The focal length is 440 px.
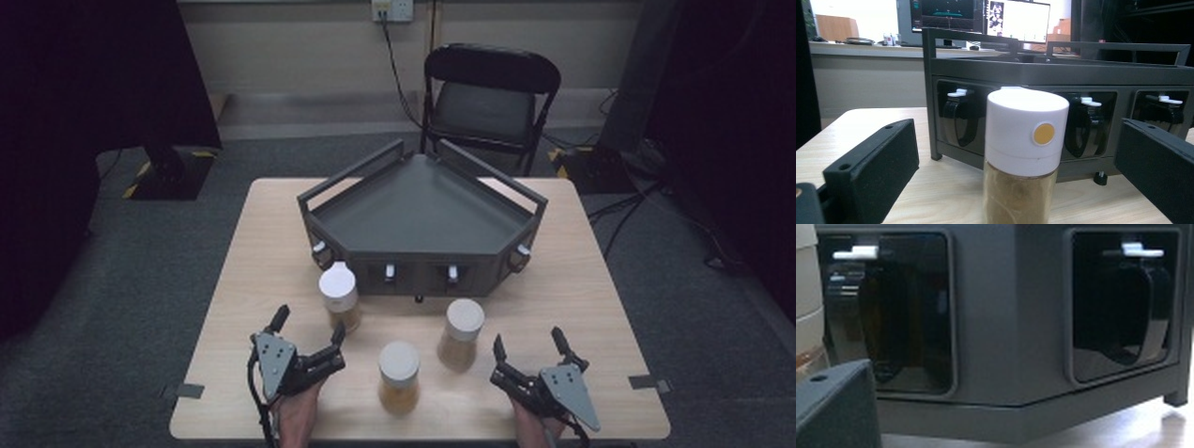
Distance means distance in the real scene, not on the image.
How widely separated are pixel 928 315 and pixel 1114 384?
0.105 metres

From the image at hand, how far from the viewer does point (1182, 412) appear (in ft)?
0.955

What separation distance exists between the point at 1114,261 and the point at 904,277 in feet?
0.325

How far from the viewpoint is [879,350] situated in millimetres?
206

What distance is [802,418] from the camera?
0.237ft

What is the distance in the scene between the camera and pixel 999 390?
7.99 inches

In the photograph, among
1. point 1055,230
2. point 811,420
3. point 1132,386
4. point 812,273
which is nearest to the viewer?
point 811,420

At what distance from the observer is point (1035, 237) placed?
0.189 m

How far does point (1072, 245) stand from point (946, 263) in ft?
0.186

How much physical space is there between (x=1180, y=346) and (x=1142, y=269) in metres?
0.077

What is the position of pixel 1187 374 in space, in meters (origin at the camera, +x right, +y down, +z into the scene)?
(0.123, 0.024, 0.269)

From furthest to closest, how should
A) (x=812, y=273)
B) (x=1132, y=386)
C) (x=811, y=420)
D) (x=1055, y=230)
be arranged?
(x=1132, y=386) → (x=1055, y=230) → (x=812, y=273) → (x=811, y=420)

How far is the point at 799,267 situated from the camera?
10.8cm

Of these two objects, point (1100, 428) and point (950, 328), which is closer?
point (950, 328)

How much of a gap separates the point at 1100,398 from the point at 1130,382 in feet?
0.080

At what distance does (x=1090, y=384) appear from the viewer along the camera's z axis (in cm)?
22.3

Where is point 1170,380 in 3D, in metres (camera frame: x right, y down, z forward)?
(0.109, 0.027, 0.262)

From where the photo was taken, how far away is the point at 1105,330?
0.219 metres

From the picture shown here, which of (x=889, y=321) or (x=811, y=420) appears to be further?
(x=889, y=321)

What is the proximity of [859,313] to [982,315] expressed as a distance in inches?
2.00

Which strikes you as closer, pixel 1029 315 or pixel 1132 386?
pixel 1029 315

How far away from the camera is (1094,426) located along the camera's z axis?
11.09 inches

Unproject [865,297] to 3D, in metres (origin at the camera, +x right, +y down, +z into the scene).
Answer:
(-0.053, -0.016, 0.193)
